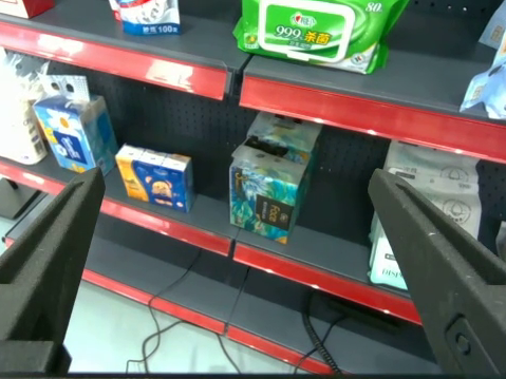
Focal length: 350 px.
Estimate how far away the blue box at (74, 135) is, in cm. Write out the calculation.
Actual span ≈ 15.0 cm
Edges: (49, 143), (111, 125)
Span in pixels = sqrt((111 - 49)^2 + (143 - 125)^2) = 65 px
Distance = focal length * actual span / span in pixels = 350 * 15.0 / 65 = 80.8 cm
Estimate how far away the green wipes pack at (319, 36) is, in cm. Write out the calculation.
Actual span ≈ 19.0 cm
Edges: (236, 36), (383, 36)
Span in pixels = 383 - 236 = 147 px
Distance = focal length * actual span / span in pixels = 350 * 19.0 / 147 = 45.2 cm
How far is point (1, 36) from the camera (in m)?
0.578
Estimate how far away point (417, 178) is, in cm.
68.2
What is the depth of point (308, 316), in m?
0.972
